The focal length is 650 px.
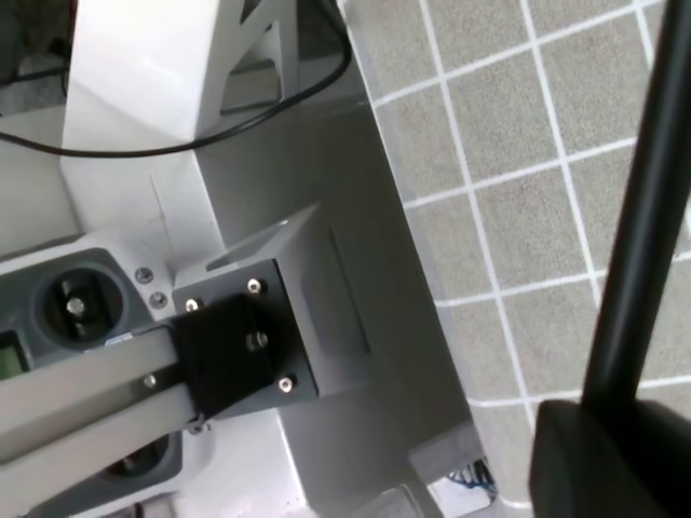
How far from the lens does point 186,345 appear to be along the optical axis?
287 millimetres

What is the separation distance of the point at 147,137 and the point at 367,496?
31.4cm

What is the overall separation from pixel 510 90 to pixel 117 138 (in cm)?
29.6

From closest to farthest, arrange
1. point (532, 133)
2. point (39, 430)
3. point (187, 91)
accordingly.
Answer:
point (39, 430) → point (532, 133) → point (187, 91)

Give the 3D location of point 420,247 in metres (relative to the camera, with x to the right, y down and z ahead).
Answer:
(0.041, -0.015, 0.309)

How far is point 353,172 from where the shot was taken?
602 mm

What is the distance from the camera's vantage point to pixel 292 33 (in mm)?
454

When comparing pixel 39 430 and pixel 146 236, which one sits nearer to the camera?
pixel 39 430

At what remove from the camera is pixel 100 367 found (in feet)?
0.810

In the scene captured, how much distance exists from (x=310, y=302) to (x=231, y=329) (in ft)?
0.209

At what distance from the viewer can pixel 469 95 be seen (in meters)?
0.287

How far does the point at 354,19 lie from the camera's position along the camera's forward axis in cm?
30.2

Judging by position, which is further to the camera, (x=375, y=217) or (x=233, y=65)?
(x=375, y=217)

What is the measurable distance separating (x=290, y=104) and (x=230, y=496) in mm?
279

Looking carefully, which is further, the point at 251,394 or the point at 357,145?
the point at 357,145

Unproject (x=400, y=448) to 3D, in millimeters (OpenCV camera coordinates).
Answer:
(57, 145, 560)

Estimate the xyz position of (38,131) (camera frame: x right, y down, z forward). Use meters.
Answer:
(-0.235, -0.117, 0.527)

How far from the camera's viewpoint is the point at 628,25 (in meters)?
0.257

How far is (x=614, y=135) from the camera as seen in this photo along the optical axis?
0.266 metres

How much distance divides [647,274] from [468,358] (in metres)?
0.222

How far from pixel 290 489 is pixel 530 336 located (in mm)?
234

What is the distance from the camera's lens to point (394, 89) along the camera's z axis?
0.300m

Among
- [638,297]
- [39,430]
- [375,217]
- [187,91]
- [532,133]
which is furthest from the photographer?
[375,217]
